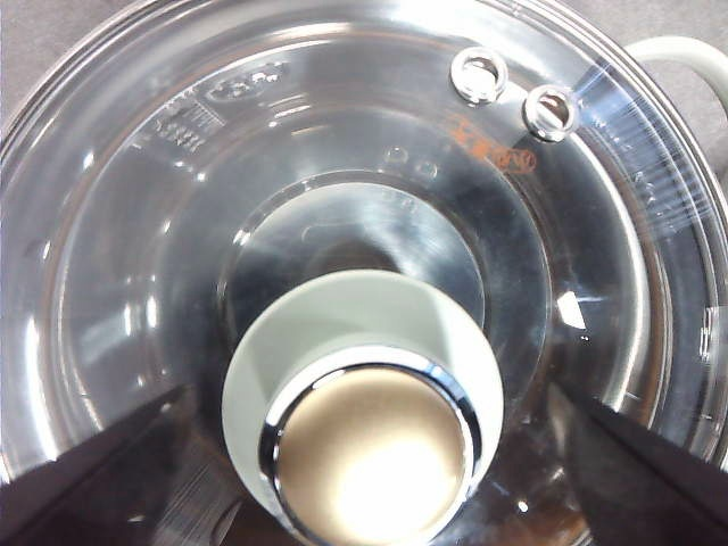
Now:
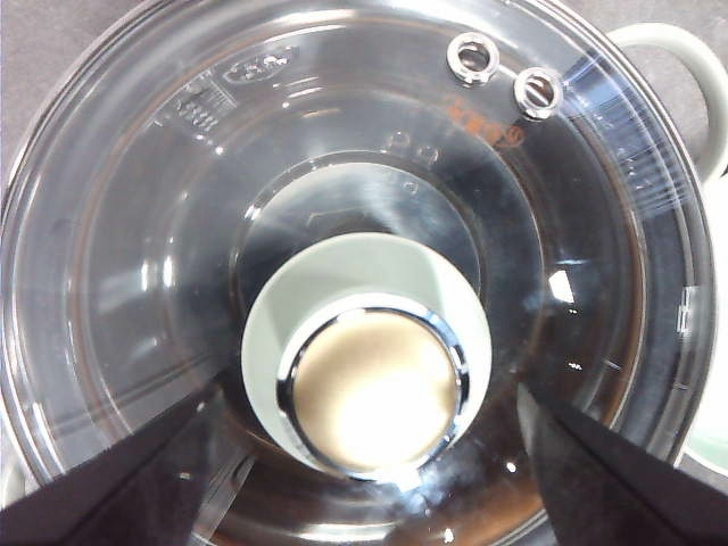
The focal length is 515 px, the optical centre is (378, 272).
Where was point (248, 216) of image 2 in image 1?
[237, 241]
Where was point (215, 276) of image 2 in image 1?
[203, 303]
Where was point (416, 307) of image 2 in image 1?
[417, 361]
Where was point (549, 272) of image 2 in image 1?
[558, 297]
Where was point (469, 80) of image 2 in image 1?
[475, 99]
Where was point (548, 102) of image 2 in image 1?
[563, 124]
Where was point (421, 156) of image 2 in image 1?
[419, 173]
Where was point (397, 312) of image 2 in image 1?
[396, 367]
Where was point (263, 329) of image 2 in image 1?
[246, 380]
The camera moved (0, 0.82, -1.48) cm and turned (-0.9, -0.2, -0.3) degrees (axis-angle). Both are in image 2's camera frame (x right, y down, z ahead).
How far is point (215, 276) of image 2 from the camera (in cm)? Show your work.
In image 1: (203, 303)
Lens distortion: small
With the camera's turn undone = (203, 303) rotated by (0.9, 0.2, 0.3) degrees = (205, 294)
Parallax in y = 294 − 276 = 18 px
Pixels from centre = 294 − 272 = 22 px
Depth = (focal length × move down − pixels from centre × move ahead) ÷ parallax = (515 × 0.82 − 22 × (-1.48)) ÷ 18 = (422.3 − (-32.56)) ÷ 18 = 454.86 ÷ 18 = 25.3 cm
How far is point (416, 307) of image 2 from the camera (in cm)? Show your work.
In image 1: (417, 361)
Lens distortion: small
With the camera's turn undone = (417, 361) rotated by (0.9, 0.2, 0.3) degrees = (418, 353)
Parallax in y = 353 − 307 = 46 px
Pixels from centre = 353 − 272 = 81 px
Depth = (focal length × move down − pixels from centre × move ahead) ÷ parallax = (515 × 0.82 − 81 × (-1.48)) ÷ 46 = (422.3 − (-119.88)) ÷ 46 = 542.18 ÷ 46 = 11.8 cm
